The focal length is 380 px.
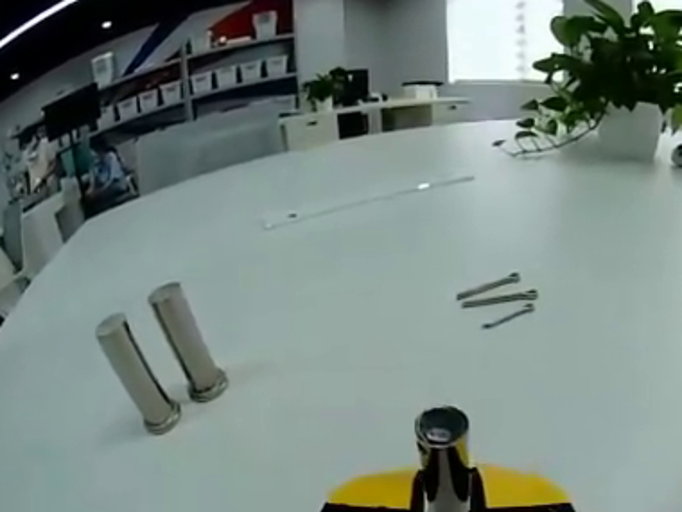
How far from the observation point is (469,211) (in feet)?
1.286

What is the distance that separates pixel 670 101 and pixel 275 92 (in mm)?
5018

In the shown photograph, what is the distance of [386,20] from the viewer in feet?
15.970

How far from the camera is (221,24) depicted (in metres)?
4.540

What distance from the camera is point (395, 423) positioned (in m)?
0.161

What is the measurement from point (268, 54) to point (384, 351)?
17.624 ft

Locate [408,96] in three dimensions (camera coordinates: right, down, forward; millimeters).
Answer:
(607, -1656, 3640)

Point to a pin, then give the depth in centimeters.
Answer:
(440, 446), 8.2 centimeters

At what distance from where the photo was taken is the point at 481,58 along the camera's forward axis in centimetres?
332.4

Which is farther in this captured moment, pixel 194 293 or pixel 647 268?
pixel 194 293

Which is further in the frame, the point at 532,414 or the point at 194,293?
the point at 194,293

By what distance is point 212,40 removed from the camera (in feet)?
14.766

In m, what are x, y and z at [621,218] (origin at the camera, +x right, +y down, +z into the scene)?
(0.298, -0.051, 0.330)

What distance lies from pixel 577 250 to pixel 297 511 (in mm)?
288

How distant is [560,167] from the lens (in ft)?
1.761

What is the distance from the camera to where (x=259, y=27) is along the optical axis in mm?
4472

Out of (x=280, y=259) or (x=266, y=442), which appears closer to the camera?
(x=266, y=442)

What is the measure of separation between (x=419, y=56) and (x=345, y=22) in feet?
4.315
